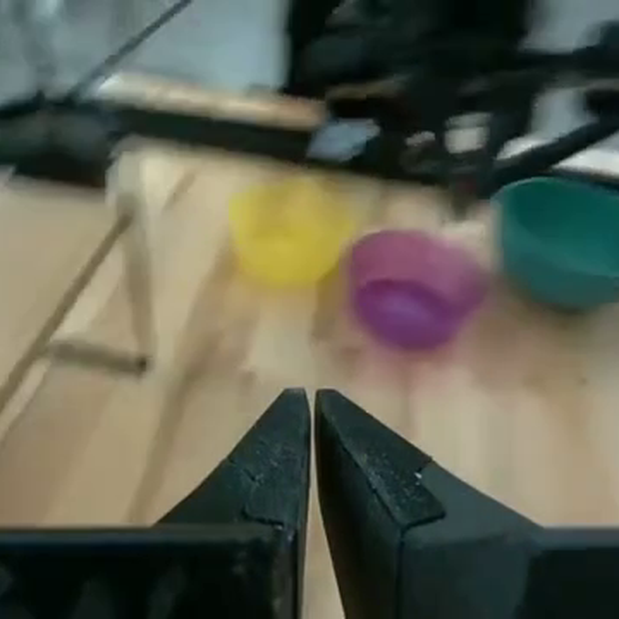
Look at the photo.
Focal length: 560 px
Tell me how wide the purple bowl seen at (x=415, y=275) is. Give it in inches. 4.4 in
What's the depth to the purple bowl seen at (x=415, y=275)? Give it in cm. 52.3 cm
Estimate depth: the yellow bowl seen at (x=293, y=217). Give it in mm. 593 mm
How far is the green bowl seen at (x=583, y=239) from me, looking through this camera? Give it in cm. 54.2 cm
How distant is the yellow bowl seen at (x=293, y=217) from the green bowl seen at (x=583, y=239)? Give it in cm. 28.9 cm
